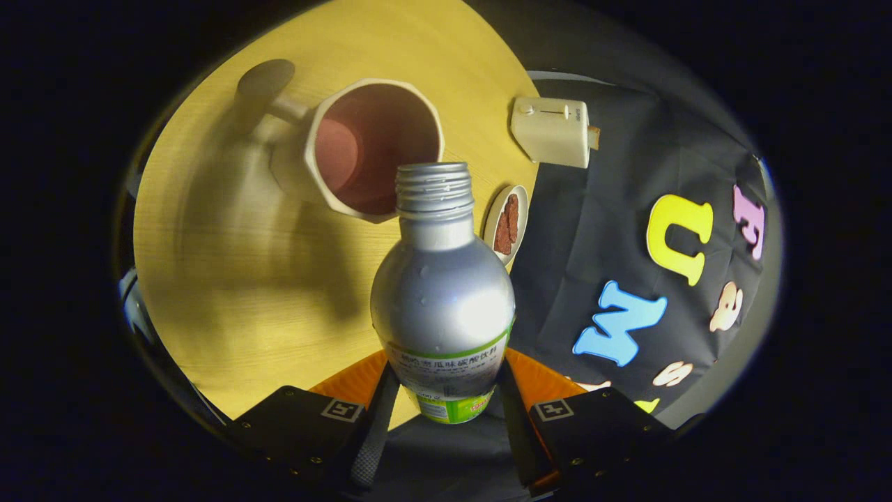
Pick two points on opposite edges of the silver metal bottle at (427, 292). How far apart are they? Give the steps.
Physical span ≈ 5.7 cm
Edges: (371, 292), (513, 292)
Apparent span = 513 - 371 = 142 px
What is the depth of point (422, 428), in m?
0.60
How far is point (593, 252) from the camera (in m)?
0.63
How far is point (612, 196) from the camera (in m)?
0.57
